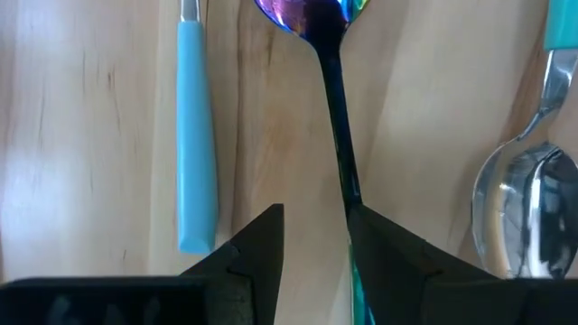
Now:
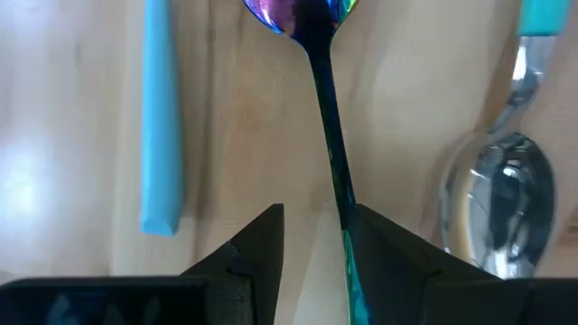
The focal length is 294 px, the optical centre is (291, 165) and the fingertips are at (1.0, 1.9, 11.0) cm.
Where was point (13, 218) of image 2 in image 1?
[48, 236]
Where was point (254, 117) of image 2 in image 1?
[284, 133]
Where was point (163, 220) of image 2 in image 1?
[200, 239]
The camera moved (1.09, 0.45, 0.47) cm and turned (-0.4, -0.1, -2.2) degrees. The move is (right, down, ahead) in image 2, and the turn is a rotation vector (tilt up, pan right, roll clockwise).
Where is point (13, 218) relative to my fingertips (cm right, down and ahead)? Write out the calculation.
Match in image 1: (48, 236)
Lens distortion: small
With the camera's turn undone = (48, 236) rotated by (0.4, 0.1, 2.2) degrees = (47, 224)
Shift in x = 47 - 13 = 34 px
Pixels from centre = 47 - 291 = -244 px
Depth = (focal length * move right - pixels from centre * move ahead) / shift = (294 * 1.09 - (-244) * 0.47) / 34 = (320.46 - (-114.68)) / 34 = 435.14 / 34 = 12.8 cm
Right of the camera ~ -12.3 cm
Down from the camera ~ 2.3 cm
Offset = (right, down, depth) - fingertips = (-12.3, 2.3, 12.8) - (1.0, 1.9, 11.0) = (-13.3, 0.4, 1.8) cm
Would the fingertips close on that exact spot? no
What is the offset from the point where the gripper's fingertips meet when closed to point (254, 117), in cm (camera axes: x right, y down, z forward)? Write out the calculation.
Match in image 1: (284, 133)
Lens distortion: small
With the camera's turn undone = (284, 133) rotated by (0.4, 0.1, 2.2) degrees = (286, 131)
Shift in x = 286 - 254 = 32 px
Pixels from centre = 286 - 291 = -5 px
Depth = (focal length * move right - pixels from centre * move ahead) / shift = (294 * 1.09 - (-5) * 0.47) / 32 = (320.46 - (-2.35)) / 32 = 322.81 / 32 = 10.1 cm
Right of the camera = (x - centre x) * depth / focal length = (254 - 291) * 10.1 / 294 = -1.3 cm
Down from the camera = (y - centre y) * depth / focal length = (117 - 165) * 10.1 / 294 = -1.6 cm
Offset = (right, down, depth) - fingertips = (-1.3, -1.6, 10.1) - (1.0, 1.9, 11.0) = (-2.3, -3.5, -0.9) cm
Would the fingertips close on that exact spot? no
